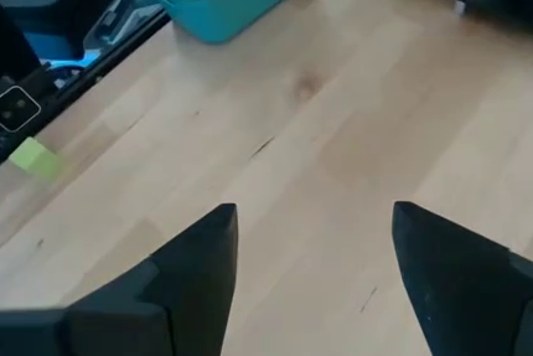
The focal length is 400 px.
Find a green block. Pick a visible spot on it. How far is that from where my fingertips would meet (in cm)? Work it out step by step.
Where the fingertips would meet: pixel (319, 225), depth ≈ 10.9 cm
Green block: pixel (31, 156), depth ≈ 40.5 cm
Forward = object depth − fingertip depth = 40.5 − 10.9 = 29.6 cm
Right of the fingertips ≈ -26.4 cm
Down from the fingertips ≈ -1.9 cm
Total distance = √(forward² + right² + down²) = √(29.6² + (-26.4)² + (-1.9)²) = 39.7 cm
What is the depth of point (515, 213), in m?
0.333
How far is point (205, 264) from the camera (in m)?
0.071
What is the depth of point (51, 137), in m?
0.453
